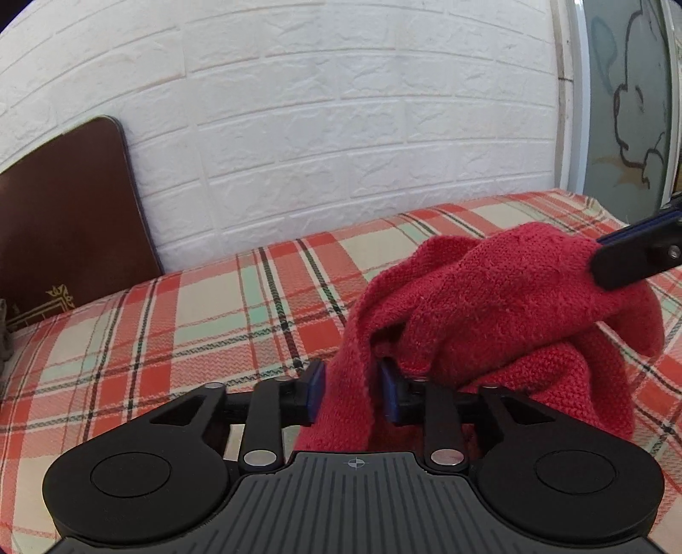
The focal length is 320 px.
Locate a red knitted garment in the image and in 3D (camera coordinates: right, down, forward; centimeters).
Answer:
(512, 298), at (6.0, 0.4, 11.0)

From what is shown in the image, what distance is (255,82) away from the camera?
13.36 inches

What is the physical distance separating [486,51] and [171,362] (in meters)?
0.646

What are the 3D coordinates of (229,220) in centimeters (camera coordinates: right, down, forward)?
(-17.7, -9.8, 42.2)

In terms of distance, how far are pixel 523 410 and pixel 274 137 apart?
42.3 cm

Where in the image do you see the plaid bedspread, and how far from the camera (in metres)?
(171, 307), 0.320 metres

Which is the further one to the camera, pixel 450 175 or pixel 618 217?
pixel 618 217

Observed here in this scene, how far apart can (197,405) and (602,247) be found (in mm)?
161

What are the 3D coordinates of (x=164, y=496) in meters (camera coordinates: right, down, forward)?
(-0.036, 0.040, 0.043)

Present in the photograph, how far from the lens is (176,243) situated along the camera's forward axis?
40.6 cm

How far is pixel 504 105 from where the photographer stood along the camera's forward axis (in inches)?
18.63

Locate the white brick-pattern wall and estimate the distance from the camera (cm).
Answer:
(341, 107), 39.7 cm

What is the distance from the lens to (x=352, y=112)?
0.406 meters

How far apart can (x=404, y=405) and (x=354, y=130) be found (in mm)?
416

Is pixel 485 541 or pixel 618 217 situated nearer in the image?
pixel 485 541

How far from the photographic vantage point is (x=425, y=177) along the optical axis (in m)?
0.497

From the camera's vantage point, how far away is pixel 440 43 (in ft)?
1.255

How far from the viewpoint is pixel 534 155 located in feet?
1.811

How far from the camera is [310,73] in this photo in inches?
14.06

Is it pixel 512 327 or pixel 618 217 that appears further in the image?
pixel 618 217
